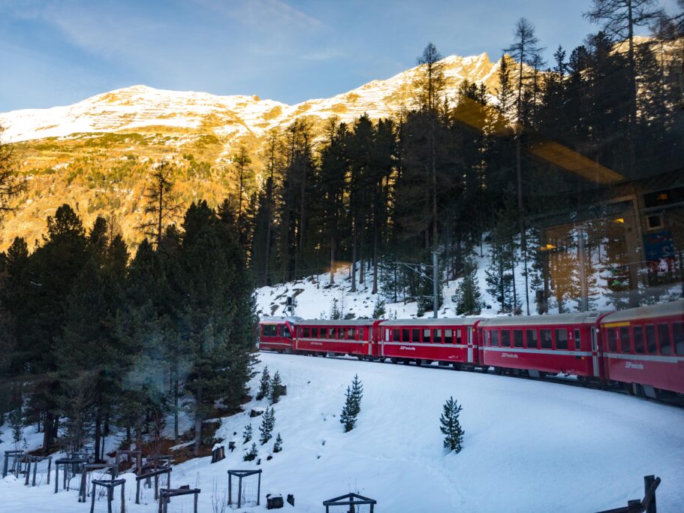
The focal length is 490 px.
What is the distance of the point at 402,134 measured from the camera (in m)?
50.3

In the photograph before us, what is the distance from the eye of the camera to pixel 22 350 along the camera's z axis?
98.9 ft

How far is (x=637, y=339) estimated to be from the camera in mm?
14593

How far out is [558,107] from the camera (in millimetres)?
25961

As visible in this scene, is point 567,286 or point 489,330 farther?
point 567,286

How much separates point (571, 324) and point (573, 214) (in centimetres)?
1029

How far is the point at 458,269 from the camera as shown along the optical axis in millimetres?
46789

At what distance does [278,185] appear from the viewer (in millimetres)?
64993

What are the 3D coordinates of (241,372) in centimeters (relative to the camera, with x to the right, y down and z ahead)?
(-545, 626, 2651)

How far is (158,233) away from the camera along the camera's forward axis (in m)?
38.2

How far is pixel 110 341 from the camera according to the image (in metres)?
28.3

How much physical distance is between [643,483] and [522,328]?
40.0 ft

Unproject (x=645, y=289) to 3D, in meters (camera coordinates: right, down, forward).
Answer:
(9.49, 1.03, 15.33)

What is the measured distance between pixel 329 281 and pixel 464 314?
24.1 m

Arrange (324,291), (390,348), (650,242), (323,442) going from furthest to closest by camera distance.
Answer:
(324,291) > (390,348) > (323,442) > (650,242)

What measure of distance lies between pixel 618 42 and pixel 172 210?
34.0 m

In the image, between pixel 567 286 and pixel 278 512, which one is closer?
pixel 278 512

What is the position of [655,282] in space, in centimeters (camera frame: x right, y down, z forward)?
(886, 72, 1383)

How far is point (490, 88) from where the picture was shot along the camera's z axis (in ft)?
143

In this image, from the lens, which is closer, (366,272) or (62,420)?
(62,420)

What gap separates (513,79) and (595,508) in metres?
34.8

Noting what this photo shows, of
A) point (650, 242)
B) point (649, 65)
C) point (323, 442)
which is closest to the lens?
point (649, 65)

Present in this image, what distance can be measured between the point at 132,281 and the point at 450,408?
20.5 metres
